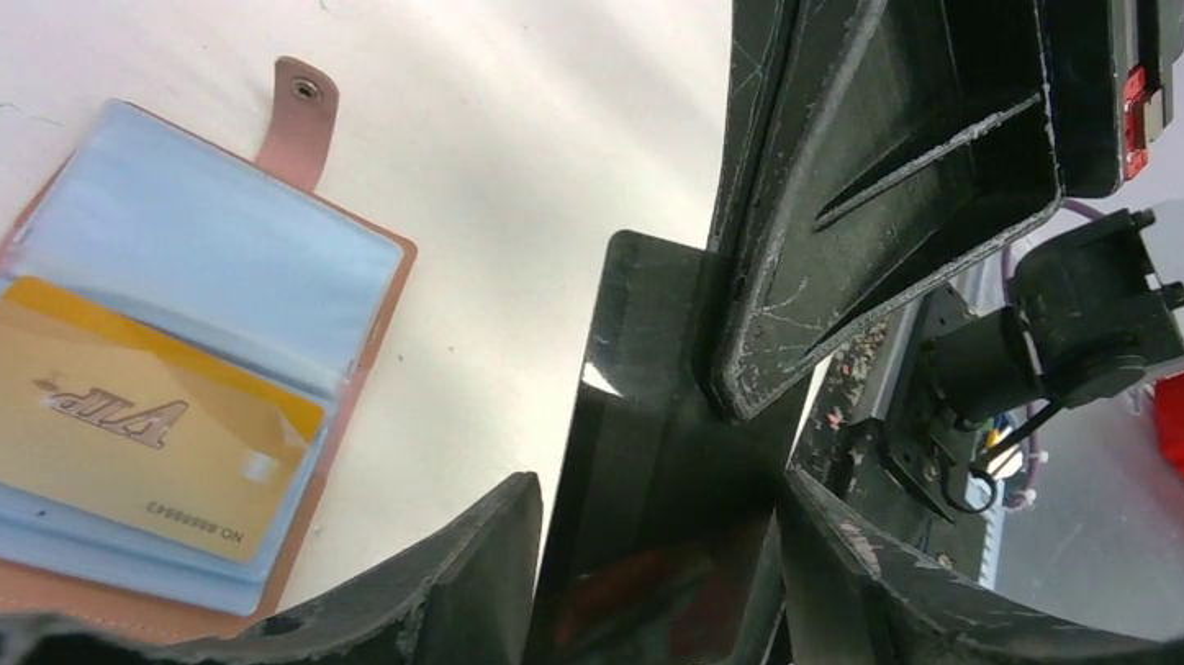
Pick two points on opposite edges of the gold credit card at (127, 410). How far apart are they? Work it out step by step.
Real size ≈ 5.4 cm
Endpoints: (84, 509), (161, 333)
Size in pixels = √((161 − 84)² + (509 − 333)²) = 192 px
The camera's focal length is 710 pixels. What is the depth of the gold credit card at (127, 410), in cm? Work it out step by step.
Distance = focal length × real size / size in pixels = 710 × 5.4 / 192 = 20.0 cm
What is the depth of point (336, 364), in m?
0.240
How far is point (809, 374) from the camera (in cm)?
14.5
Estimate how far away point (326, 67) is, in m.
0.289
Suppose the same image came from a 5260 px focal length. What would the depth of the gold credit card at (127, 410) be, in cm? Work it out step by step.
Distance = focal length × real size / size in pixels = 5260 × 5.4 / 192 = 147.9 cm
